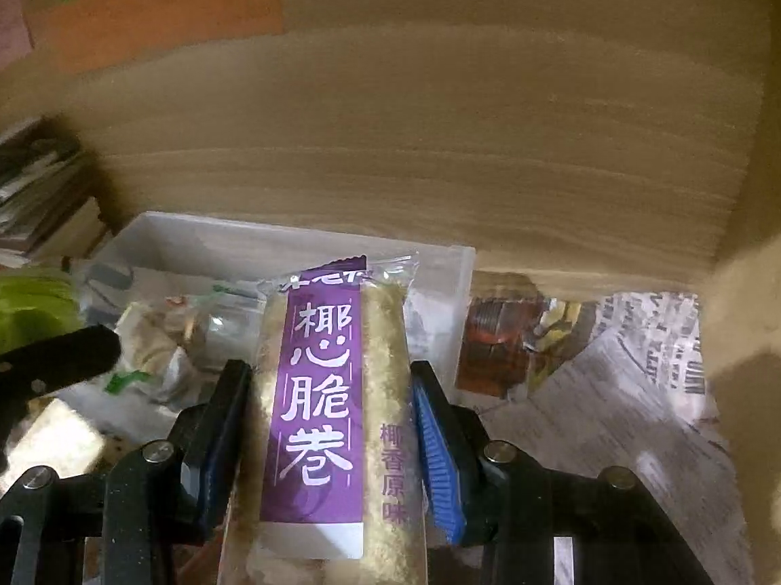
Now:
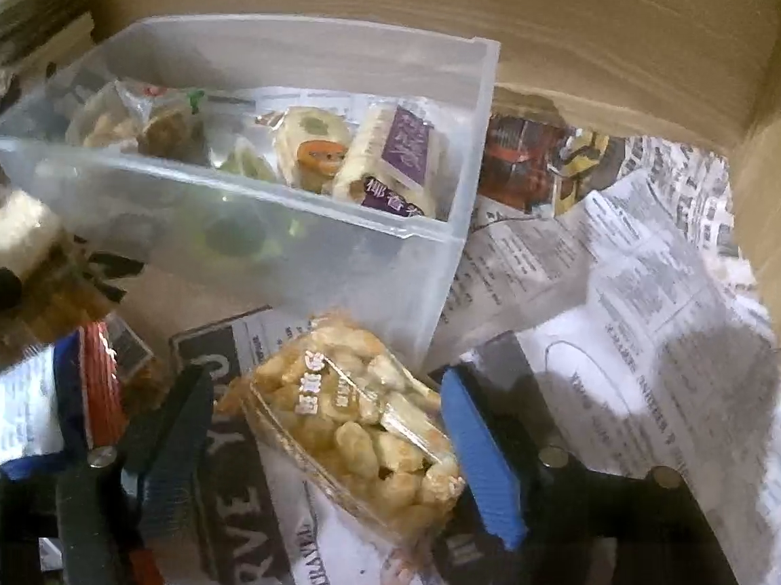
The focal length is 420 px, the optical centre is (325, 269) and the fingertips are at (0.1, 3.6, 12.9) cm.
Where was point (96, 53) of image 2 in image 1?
[108, 249]
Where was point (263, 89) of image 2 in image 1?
[265, 281]
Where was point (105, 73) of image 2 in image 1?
[118, 266]
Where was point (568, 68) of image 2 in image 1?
[542, 248]
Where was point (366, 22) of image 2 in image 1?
[358, 235]
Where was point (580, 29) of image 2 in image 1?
[551, 211]
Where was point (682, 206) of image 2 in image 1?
[652, 351]
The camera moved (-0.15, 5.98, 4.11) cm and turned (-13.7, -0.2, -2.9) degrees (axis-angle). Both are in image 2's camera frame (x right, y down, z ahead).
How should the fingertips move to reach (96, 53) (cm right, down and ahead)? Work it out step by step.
Match in image 1: (108, 249)
Lens distortion: too large to triangulate
Depth ≈ 22.8 cm
Right of the camera ≈ -15.7 cm
Down from the camera ≈ -14.8 cm
Offset = (right, down, depth) - fingertips = (-15.7, -14.8, 22.8) - (0.1, 3.6, 12.9) = (-15.8, -18.4, 9.9) cm
Between the fingers? no
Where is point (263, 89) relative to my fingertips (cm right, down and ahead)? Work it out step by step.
Match in image 1: (265, 281)
Lens distortion: too large to triangulate
Depth ≈ 29.1 cm
Right of the camera ≈ -4.7 cm
Down from the camera ≈ -13.5 cm
Offset = (right, down, depth) - fingertips = (-4.7, -13.5, 29.1) - (0.1, 3.6, 12.9) = (-4.8, -17.1, 16.2) cm
Between the fingers? no
